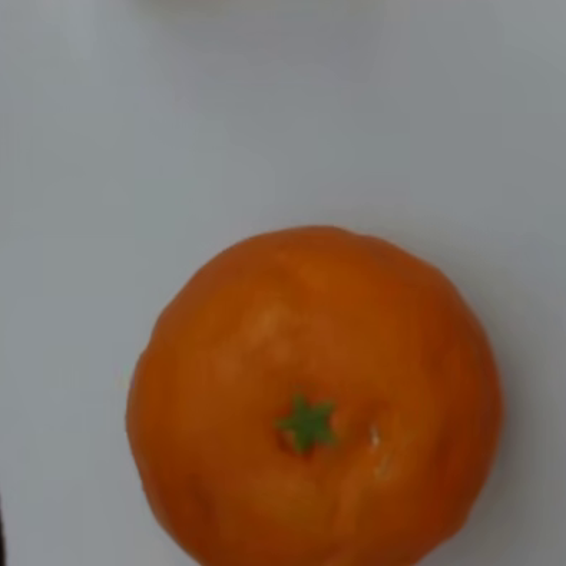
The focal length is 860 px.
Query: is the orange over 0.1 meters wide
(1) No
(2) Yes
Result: 1
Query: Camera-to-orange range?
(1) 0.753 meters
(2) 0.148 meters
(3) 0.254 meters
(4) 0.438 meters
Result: 2
